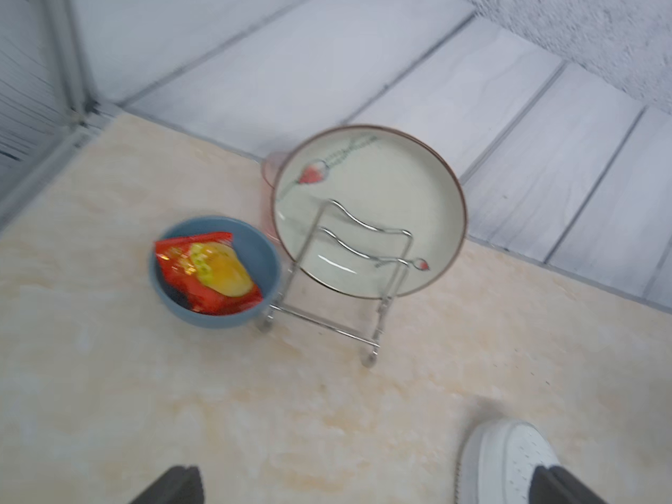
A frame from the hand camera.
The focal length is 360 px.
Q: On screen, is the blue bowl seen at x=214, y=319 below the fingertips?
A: No.
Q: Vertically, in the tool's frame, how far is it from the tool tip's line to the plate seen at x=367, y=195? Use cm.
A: Up by 0.9 cm.
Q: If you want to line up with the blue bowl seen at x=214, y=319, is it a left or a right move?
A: Left.
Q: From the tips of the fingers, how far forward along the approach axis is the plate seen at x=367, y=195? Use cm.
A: 22.8 cm.
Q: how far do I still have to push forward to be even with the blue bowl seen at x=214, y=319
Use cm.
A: 19.7 cm.
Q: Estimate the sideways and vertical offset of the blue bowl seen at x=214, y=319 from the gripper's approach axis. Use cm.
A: Left by 12.2 cm, down by 8.5 cm.
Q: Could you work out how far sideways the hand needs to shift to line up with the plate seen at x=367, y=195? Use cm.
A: Right by 1.1 cm.
